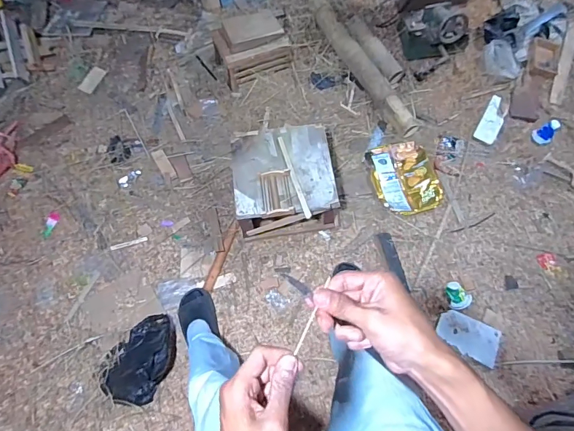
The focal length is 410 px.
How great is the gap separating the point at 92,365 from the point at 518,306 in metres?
1.23

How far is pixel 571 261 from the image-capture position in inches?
50.57

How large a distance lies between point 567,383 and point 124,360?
47.06 inches

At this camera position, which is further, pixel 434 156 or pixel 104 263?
pixel 434 156

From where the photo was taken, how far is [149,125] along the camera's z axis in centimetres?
153.6

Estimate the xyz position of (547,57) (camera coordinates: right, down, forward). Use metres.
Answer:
(0.994, -0.605, 1.572)

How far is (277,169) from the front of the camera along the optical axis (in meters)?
1.23

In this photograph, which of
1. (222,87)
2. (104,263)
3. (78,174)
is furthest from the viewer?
(222,87)

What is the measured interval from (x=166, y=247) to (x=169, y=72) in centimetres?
72.3

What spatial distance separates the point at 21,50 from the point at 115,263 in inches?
35.88

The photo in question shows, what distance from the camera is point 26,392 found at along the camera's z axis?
107.7cm

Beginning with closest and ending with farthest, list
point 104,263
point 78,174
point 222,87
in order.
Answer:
point 104,263, point 78,174, point 222,87

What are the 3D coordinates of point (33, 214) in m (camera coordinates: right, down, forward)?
(-0.824, -0.004, 1.337)

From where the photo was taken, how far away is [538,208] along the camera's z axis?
136.8cm

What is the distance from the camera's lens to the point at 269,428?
1.075 ft

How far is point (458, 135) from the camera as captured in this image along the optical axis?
148.7 centimetres

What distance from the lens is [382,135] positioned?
150.1cm

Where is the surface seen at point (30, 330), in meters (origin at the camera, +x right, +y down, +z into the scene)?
(-0.716, 0.323, 1.152)

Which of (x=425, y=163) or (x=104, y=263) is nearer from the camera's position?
(x=104, y=263)

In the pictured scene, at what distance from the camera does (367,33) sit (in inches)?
60.84

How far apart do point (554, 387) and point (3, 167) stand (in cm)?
181.0

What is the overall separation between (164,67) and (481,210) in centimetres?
127.8

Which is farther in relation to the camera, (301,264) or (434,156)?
(434,156)
